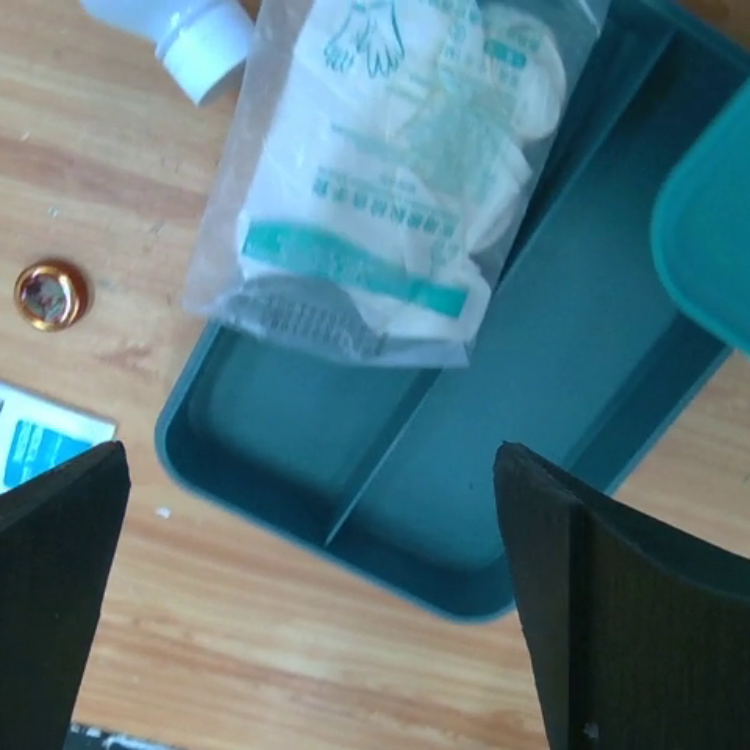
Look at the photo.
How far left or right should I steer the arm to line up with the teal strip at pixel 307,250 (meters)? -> 0.003 meters left
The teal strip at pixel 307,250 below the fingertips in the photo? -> no
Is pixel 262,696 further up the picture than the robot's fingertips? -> no
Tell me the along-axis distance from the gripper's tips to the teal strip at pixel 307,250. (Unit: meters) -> 0.078 meters
